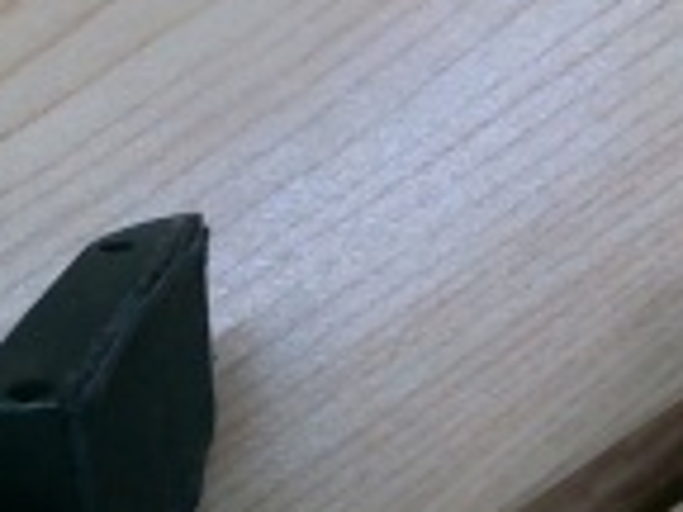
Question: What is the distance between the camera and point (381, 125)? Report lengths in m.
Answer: 0.121 meters.

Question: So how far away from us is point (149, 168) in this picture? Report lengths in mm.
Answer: 120 millimeters.

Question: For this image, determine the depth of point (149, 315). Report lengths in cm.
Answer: 7.9 centimeters.

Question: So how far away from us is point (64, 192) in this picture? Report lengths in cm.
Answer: 11.9 centimeters.

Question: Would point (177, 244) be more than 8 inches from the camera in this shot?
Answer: Nope.

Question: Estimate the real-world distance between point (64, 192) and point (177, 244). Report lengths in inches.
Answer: 1.4 inches.

